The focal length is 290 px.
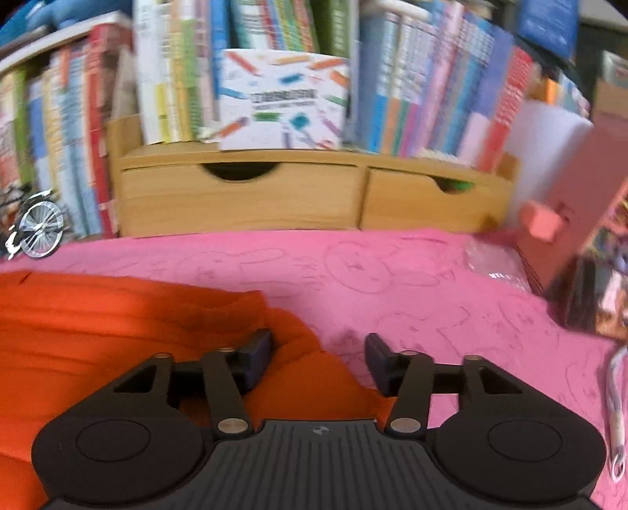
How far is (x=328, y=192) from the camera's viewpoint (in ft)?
0.904

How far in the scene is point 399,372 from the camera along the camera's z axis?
0.314 feet

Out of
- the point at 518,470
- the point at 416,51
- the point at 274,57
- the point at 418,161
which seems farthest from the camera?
the point at 418,161

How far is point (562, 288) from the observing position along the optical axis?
0.730 ft

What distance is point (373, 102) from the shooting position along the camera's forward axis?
26.6 cm

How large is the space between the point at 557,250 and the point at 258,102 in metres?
0.324

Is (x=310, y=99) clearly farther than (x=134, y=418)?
Yes

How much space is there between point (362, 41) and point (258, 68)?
129 millimetres

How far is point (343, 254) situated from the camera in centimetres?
26.7

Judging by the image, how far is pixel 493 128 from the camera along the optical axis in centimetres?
31.9

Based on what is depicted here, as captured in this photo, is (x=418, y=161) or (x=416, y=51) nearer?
(x=416, y=51)

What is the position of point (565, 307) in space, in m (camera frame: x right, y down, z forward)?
(0.241, 0.037, 0.215)

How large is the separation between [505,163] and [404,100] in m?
0.191

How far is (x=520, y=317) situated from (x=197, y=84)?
38.9cm

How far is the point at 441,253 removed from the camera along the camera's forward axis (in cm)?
29.2

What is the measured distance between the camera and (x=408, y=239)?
0.305m

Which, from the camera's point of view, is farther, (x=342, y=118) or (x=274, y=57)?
(x=342, y=118)

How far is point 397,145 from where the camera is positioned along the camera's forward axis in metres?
0.290

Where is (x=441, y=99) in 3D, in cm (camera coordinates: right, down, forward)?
(14.3, -20.3, 28.5)

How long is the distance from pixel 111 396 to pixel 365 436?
63 mm

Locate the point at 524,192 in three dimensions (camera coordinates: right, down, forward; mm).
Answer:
(277, -106, 321)

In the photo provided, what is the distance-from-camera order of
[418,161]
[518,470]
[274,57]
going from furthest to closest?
1. [418,161]
2. [274,57]
3. [518,470]

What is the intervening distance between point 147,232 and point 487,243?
0.384 m
